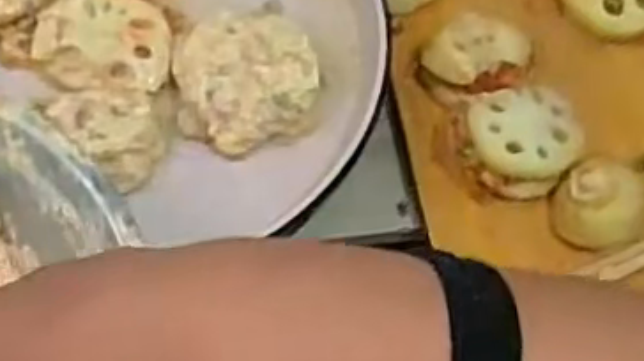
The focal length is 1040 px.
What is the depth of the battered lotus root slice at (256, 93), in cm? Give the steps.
Endpoints: (244, 12), (244, 157)
Actual span ~ 7.6 cm
Apparent span = 157 - 12 = 145 px
Depth = focal length * actual span / apparent span = 1040 * 7.6 / 145 = 54.5 cm
